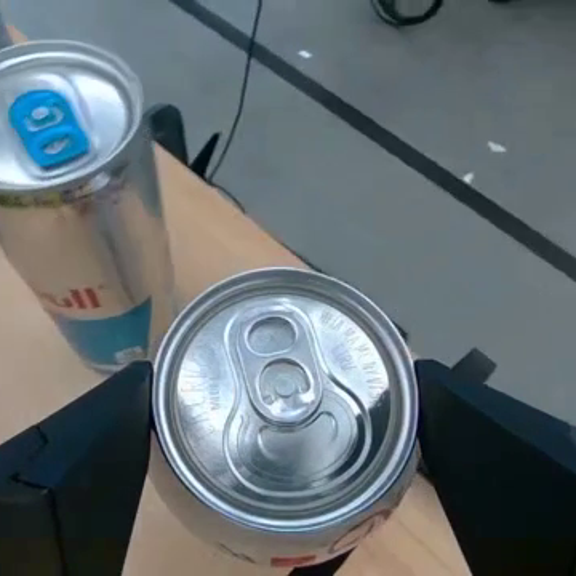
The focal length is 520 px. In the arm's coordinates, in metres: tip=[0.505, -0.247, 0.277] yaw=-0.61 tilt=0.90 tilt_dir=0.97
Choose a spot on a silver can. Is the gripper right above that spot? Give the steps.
Silver can: at (285, 384)
Spot straight below the gripper: (289, 379)
Error right in the picture ≈ -0.001 m
Error up in the picture ≈ -0.003 m
Picture right, in the arm's axes = (cos(yaw), sin(yaw)) = (cos(-0.61), sin(-0.61)) = (0.820, -0.573)
Picture up, in the arm's axes = (-sin(yaw), cos(yaw)) = (0.573, 0.820)
Move = error right × picture right + error up × picture up = -0.001 × (0.820, -0.573) + (-0.003) × (0.573, 0.820) = (-0.003, -0.002) m
New position = tip + move = (0.505, -0.247) + (-0.003, -0.002) = (0.502, -0.249) m
Distance to move = √((-0.003)² + (-0.002)²) = 0.004 m
Lined up (within 0.02 m)? 0.004 < 0.02, so yes
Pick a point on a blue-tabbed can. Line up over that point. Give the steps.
Blue-tabbed can: at (48, 135)
Spot straight below the gripper: (289, 379)
Error right in the picture ≈ -0.058 m
Error up in the picture ≈ 0.060 m
Picture right, in the arm's axes = (cos(yaw), sin(yaw)) = (cos(-0.61), sin(-0.61)) = (0.820, -0.573)
Picture up, in the arm's axes = (-sin(yaw), cos(yaw)) = (0.573, 0.820)
Move = error right × picture right + error up × picture up = -0.058 × (0.820, -0.573) + 0.060 × (0.573, 0.820) = (-0.013, 0.082) m
New position = tip + move = (0.505, -0.247) + (-0.013, 0.082) = (0.492, -0.165) m
Distance to move = √((-0.013)² + 0.082²) = 0.083 m
Already lined up (within 0.02 m)? 0.083 ≥ 0.02, so no
